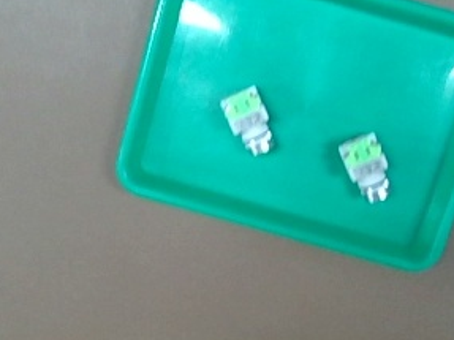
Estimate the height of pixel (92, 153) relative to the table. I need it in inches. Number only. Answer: 0.0
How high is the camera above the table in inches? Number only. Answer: 24.5
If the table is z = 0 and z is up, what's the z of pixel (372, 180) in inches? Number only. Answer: 1.1
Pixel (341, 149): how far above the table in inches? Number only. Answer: 1.1
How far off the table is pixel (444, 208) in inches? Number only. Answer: 1.0
